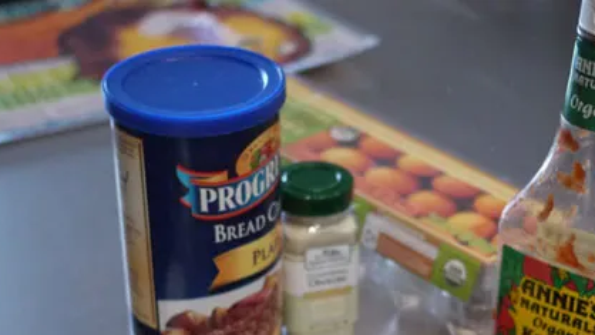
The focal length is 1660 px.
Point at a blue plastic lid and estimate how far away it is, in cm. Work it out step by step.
Position in the image: (194, 90)
Endpoints: (104, 94), (285, 87)
Apparent span = √((285 - 104)² + (94 - 87)²) = 181 px
Real span ≈ 9.6 cm
Distance = focal length · real span / apparent span = 1660 · 9.6 / 181 = 88.0 cm
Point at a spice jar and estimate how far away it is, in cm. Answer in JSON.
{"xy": [319, 258], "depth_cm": 96.1}
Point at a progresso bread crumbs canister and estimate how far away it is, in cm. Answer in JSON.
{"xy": [199, 217], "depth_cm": 87.9}
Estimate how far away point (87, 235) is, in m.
1.104
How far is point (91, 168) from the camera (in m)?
1.172
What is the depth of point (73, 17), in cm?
133.6
